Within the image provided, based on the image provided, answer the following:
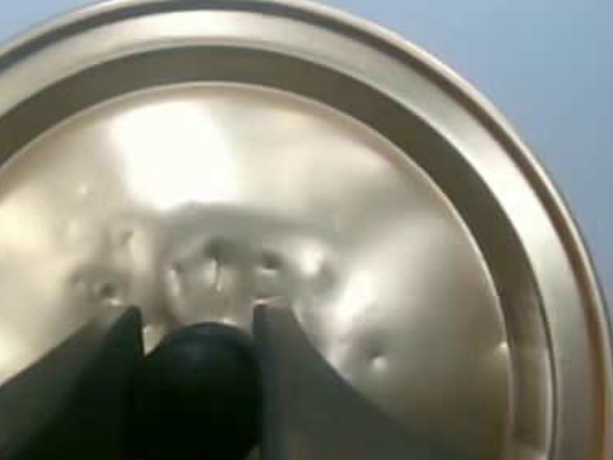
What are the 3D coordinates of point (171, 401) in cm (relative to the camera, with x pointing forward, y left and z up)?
(11.4, 2.4, -3.1)

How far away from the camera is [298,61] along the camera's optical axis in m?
0.151

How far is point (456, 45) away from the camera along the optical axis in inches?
17.39

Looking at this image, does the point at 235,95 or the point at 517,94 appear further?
the point at 517,94

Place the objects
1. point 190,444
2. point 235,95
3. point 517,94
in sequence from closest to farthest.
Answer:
point 190,444 → point 235,95 → point 517,94

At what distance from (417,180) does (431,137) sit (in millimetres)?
12

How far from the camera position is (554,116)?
470mm

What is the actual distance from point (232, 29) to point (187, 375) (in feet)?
0.270

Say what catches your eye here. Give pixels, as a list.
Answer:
- gold lid [391,275]

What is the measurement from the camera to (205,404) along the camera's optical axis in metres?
0.113

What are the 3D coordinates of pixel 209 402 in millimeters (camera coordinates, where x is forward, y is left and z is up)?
(113, 17, -31)

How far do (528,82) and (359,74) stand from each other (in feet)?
1.148

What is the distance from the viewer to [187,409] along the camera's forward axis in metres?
0.113

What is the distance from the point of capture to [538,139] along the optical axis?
0.469 meters

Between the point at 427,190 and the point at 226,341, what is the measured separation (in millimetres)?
68

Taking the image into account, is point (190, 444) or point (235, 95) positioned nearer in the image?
point (190, 444)

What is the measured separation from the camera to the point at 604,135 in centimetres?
48.3

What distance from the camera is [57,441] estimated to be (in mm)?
79
